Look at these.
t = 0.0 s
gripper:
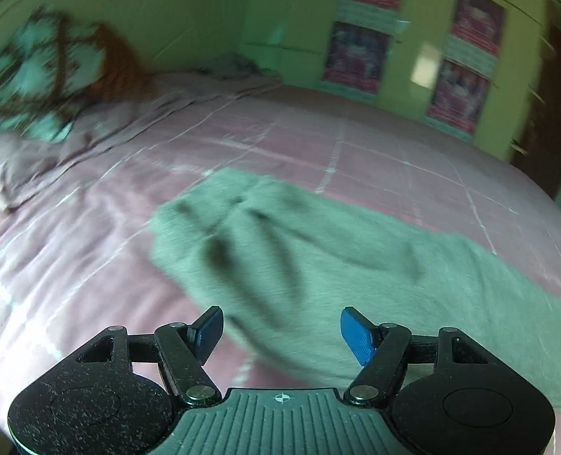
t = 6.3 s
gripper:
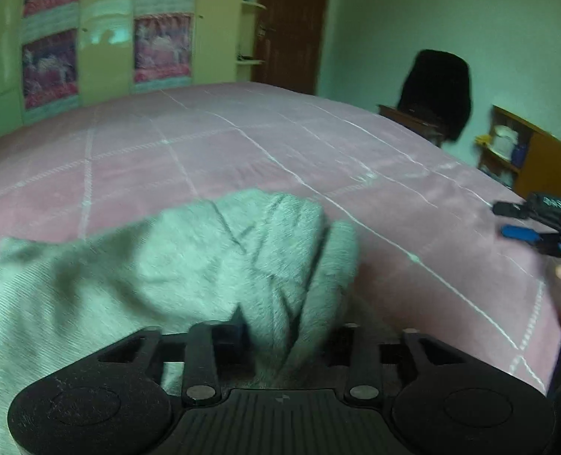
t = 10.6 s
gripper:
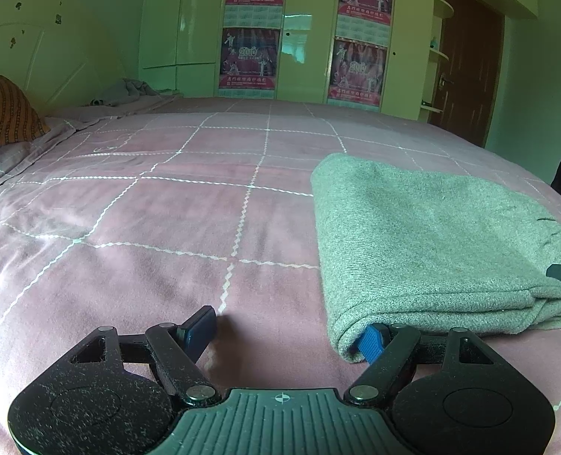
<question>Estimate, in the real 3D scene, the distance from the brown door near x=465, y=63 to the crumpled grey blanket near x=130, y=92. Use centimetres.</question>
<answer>286.4 centimetres</answer>
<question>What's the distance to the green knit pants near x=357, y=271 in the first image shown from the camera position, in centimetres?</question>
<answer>23.1 centimetres</answer>
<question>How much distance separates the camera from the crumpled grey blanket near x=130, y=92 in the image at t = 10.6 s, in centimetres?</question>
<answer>115.4 centimetres</answer>
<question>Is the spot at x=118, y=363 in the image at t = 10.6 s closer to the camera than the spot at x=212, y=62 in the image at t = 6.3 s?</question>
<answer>yes</answer>
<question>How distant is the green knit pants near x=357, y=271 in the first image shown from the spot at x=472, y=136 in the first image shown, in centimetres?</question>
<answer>209.8 centimetres</answer>
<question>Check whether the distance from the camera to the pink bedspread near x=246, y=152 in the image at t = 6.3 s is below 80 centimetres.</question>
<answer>yes</answer>
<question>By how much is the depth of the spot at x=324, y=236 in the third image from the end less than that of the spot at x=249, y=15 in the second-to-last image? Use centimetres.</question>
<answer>157.0 centimetres</answer>
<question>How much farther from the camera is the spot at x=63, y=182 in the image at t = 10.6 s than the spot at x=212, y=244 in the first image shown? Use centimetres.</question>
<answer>11.2 centimetres</answer>
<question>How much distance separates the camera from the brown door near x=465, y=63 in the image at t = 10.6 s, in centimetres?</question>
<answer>191.8 centimetres</answer>
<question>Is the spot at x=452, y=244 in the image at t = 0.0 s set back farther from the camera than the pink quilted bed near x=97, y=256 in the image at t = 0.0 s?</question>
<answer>yes</answer>
